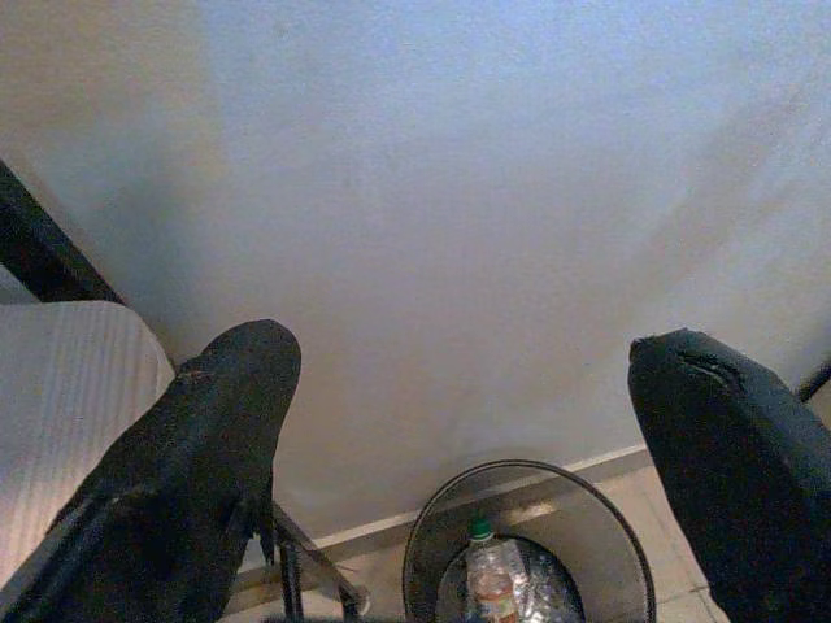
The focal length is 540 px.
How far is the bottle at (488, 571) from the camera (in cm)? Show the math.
Physical span ≈ 5.5 cm
Endpoints: (468, 575), (506, 568)
Apparent span = sqrt((506 - 468)^2 + (575 - 568)^2) = 39 px
Distance from the camera = focal length * physical span / apparent span = 540 * 5.5 / 39 = 76.2 cm
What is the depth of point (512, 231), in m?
0.367
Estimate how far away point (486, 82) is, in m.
0.269
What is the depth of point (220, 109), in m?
0.236
